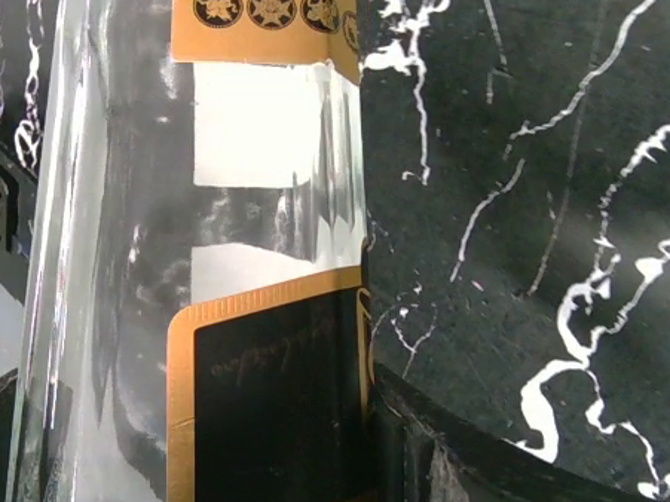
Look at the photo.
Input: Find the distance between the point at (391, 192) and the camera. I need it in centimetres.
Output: 26.3 cm.
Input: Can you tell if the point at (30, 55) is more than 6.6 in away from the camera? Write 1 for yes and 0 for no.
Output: 1
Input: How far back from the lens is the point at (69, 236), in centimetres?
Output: 11.5 cm.
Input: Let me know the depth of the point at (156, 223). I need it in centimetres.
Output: 11.5 cm.
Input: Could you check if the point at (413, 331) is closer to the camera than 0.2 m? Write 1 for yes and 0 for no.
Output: 0
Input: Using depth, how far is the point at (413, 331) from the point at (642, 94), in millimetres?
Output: 121 mm.
